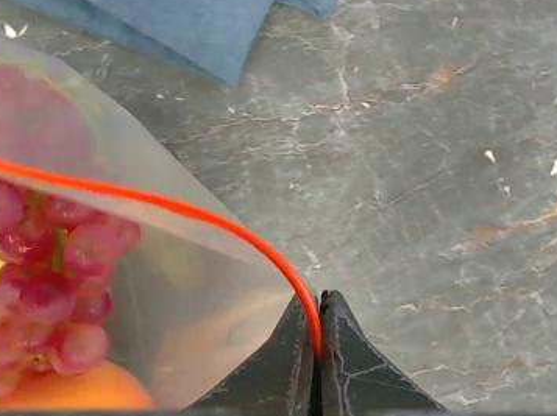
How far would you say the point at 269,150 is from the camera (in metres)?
0.357

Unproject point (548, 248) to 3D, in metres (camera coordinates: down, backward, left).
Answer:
(0.026, -0.377, -0.173)

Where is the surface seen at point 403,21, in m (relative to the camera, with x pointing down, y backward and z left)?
(-0.114, -0.370, -0.077)

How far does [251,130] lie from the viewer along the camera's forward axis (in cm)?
35.6

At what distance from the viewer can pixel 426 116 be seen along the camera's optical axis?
0.370 meters

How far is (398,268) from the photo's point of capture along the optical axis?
36.4 cm

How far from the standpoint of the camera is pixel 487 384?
1.211 feet

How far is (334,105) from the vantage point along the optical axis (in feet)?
1.190

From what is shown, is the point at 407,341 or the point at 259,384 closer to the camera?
the point at 259,384

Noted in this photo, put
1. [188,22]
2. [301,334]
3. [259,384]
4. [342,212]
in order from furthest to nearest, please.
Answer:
[342,212] → [188,22] → [301,334] → [259,384]

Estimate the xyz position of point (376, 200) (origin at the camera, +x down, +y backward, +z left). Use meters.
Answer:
(-0.004, -0.364, -0.060)

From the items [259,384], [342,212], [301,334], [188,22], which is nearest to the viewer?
[259,384]

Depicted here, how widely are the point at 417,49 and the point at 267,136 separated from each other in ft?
0.354

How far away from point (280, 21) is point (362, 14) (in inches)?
1.99

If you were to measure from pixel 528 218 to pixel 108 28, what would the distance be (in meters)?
0.274

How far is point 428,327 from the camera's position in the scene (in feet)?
1.198

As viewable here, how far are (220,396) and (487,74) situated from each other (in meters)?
0.342

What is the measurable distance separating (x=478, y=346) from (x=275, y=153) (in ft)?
0.568

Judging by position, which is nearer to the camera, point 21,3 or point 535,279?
point 21,3

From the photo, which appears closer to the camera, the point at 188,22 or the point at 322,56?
the point at 188,22

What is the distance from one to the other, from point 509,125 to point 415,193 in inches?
3.03

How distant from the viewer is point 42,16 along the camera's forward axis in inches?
13.53

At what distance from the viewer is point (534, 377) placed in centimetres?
37.3
